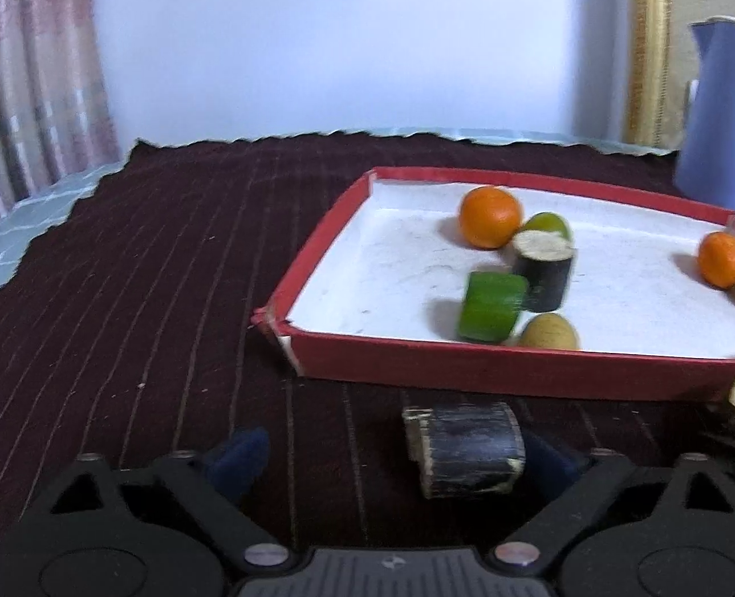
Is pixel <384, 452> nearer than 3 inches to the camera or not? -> no
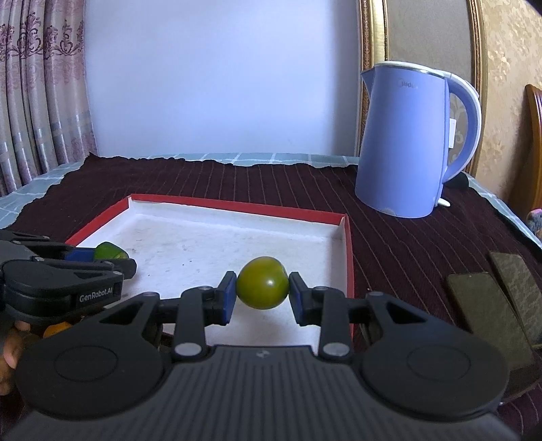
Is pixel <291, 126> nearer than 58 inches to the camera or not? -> yes
